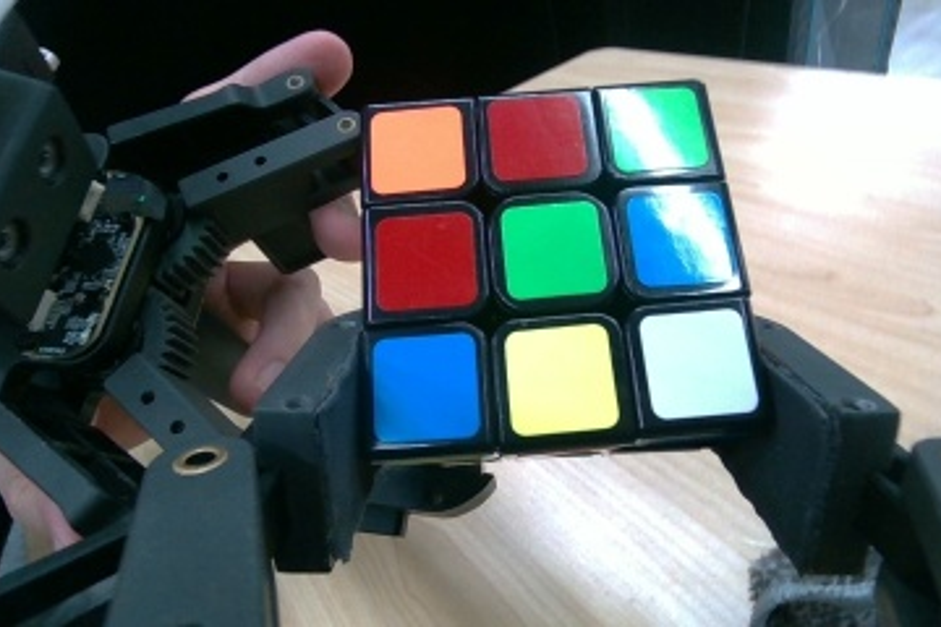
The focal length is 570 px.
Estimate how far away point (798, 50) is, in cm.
136.4
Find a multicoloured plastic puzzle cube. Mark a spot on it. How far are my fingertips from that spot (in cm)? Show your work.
Where the fingertips would meet: pixel (545, 346), depth ≈ 11.2 cm
Multicoloured plastic puzzle cube: pixel (555, 262), depth ≈ 8.4 cm
Ahead = object depth - fingertip depth = 8.4 - 11.2 = -2.8 cm
Right of the fingertips ≈ -0.1 cm
Down from the fingertips ≈ -1.4 cm
Total distance = sqrt(ahead^2 + right^2 + down^2) = sqrt((-2.8)^2 + (-0.1)^2 + (-1.4)^2) = 3.1 cm
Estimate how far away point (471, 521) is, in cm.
21.4
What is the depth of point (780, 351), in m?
0.081
